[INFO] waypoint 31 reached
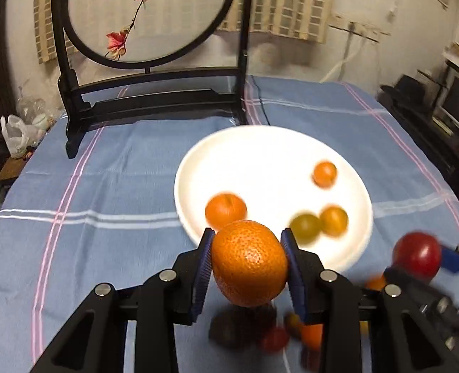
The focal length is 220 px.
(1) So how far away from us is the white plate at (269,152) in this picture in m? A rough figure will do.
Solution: 0.34
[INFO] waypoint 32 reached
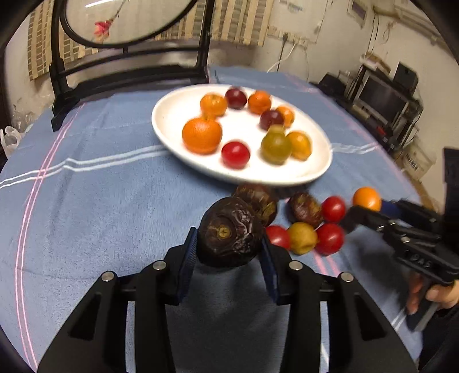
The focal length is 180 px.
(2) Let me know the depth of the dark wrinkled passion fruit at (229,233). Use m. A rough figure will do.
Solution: 0.10
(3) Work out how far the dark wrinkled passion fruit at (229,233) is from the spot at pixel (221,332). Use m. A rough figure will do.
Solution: 0.08
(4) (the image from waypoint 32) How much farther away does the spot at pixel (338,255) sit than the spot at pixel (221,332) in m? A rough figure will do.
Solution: 0.05
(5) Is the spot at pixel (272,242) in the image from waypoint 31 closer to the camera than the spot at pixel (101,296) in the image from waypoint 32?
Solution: no
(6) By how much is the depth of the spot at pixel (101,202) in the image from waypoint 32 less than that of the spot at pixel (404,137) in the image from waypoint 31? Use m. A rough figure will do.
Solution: 0.26
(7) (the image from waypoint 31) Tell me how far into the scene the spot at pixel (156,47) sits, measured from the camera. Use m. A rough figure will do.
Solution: 0.30
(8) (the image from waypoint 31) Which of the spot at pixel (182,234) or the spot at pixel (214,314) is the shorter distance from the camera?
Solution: spot at pixel (214,314)
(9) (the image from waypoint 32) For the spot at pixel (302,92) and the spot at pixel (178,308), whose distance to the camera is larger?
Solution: spot at pixel (302,92)
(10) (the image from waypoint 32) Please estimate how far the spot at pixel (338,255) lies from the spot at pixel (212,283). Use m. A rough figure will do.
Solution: 0.13
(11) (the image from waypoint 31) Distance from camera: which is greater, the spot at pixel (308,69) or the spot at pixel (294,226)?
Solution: spot at pixel (308,69)
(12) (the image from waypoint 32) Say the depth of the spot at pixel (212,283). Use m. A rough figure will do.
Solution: 0.12
